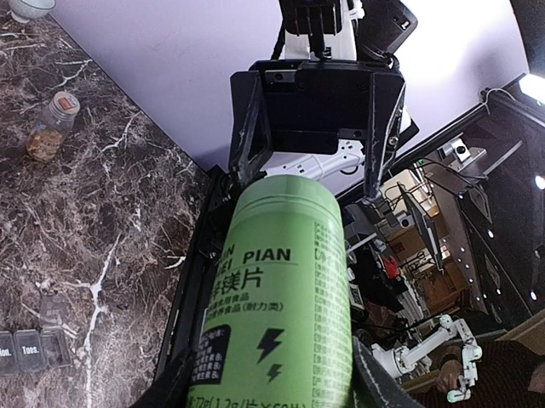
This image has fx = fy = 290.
[request] I'm wondering how far the point at [436, 116] is from the containers at [30, 350].
[reply] 896 mm
[request] I'm wondering how far the point at [389, 47] is from the green bottle at [285, 290].
[reply] 240 mm
[request] I'm wondering how far the point at [137, 247] is from the point at [129, 229].
[reply] 32 mm
